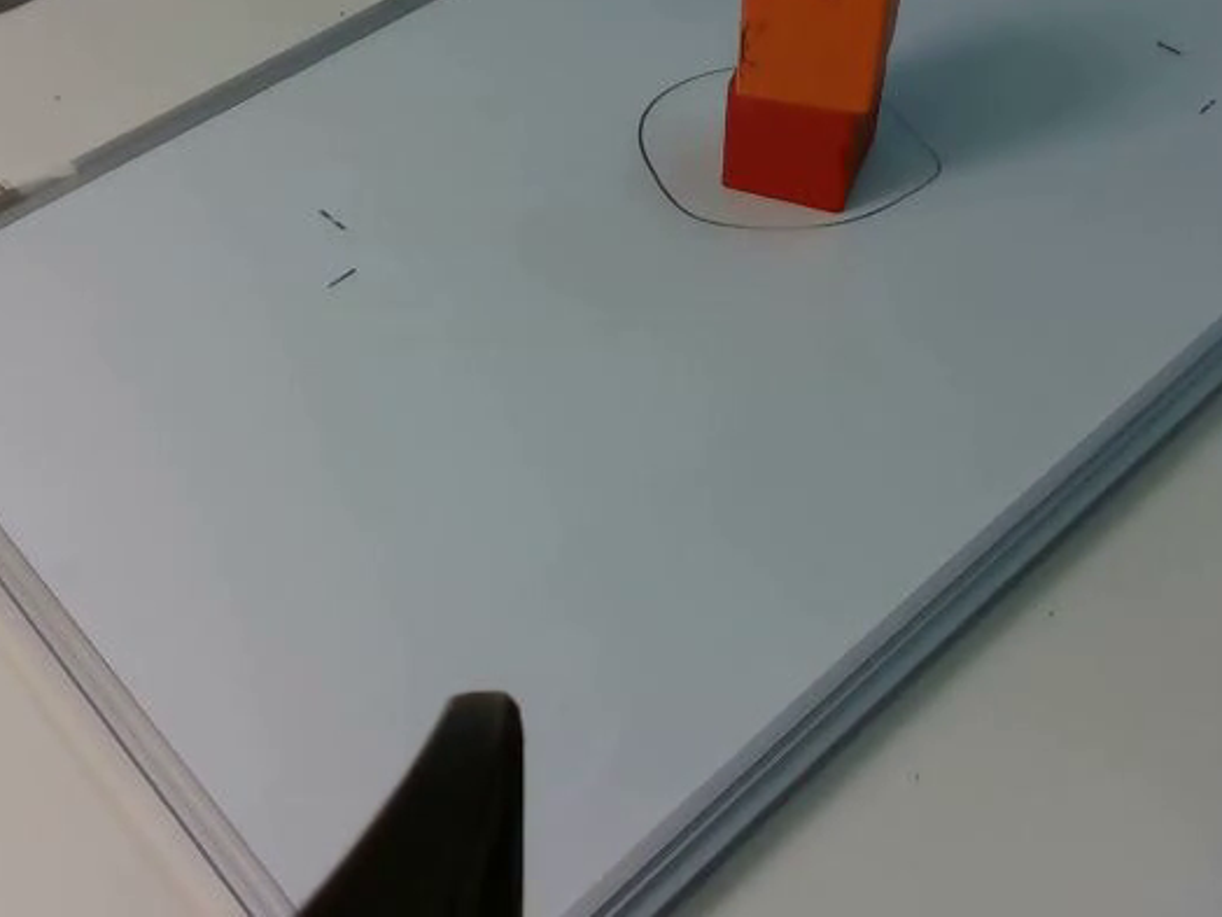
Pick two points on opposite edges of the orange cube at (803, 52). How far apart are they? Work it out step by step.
Actual span ~ 5.2 cm
Opposite edges: (741, 41), (885, 67)
Apparent span = sqrt((885 - 741)**2 + (67 - 41)**2) = 146 px
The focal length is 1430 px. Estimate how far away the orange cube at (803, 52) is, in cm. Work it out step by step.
Depth = focal length * actual span / apparent span = 1430 * 5.2 / 146 = 50.9 cm
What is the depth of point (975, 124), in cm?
59.8
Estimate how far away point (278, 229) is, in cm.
57.9
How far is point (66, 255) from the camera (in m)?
0.58
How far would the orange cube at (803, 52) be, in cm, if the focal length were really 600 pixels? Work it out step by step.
Depth = focal length * actual span / apparent span = 600 * 5.2 / 146 = 21.4 cm
